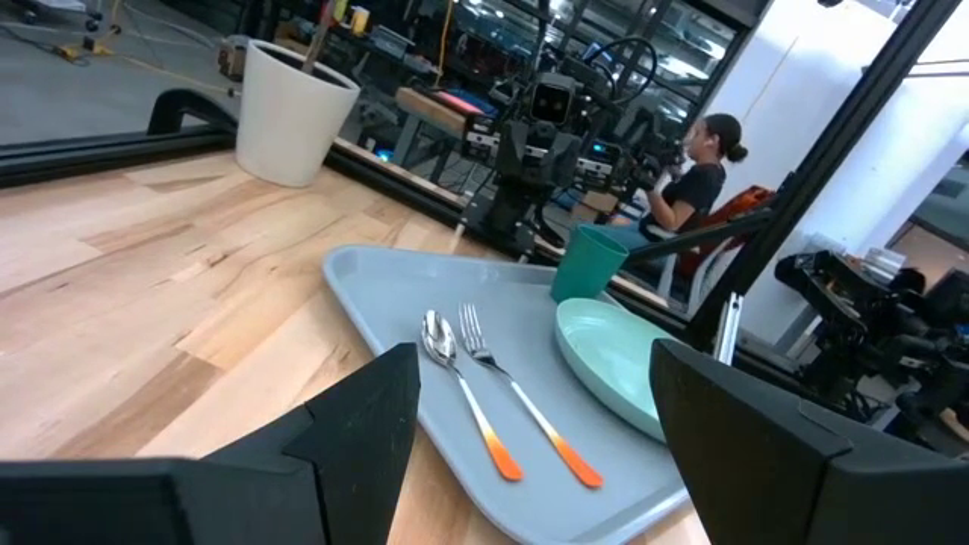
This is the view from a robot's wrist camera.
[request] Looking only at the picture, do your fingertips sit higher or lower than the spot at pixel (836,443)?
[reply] The fingertips are higher in the picture.
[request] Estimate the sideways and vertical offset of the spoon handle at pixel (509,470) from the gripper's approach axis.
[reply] You'd move 0.4 cm to the right and 19.0 cm down.
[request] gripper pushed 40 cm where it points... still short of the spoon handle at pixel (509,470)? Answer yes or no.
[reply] No
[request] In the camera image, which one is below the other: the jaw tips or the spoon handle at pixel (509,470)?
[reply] The spoon handle at pixel (509,470) appears below the jaw tips in the camera image.
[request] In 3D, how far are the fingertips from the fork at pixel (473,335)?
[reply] Looks like 38.6 cm.
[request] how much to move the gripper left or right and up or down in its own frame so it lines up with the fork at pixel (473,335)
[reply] The in-plane displacement from the gripper axis to the fork at pixel (473,335) amounts to 2.7 cm to the left and 16.7 cm down.
